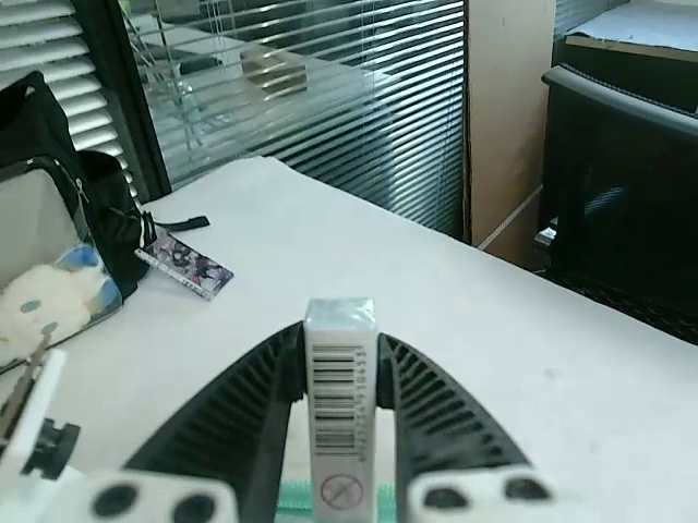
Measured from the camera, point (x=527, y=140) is 136.0 centimetres away.
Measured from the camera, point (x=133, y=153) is 68.1 centimetres away.
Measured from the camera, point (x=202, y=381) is 44.9 centimetres away.
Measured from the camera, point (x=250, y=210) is 68.6 centimetres away.
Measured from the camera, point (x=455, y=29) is 114.9 centimetres away.
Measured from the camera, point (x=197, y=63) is 73.8 centimetres away.
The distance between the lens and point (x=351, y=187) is 109.3 centimetres.
